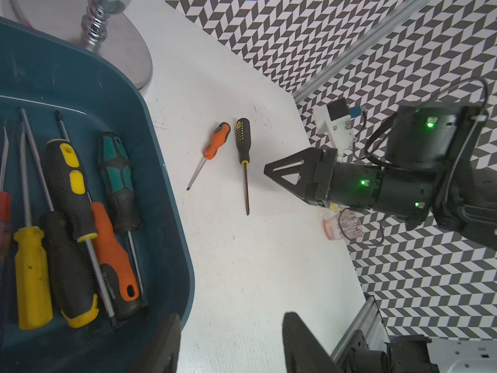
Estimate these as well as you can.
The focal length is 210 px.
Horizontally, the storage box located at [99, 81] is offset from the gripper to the left.
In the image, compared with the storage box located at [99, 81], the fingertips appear lower.
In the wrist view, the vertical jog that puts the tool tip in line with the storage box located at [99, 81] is 3.6 inches up.
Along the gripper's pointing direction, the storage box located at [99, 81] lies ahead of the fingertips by 6.6 inches.
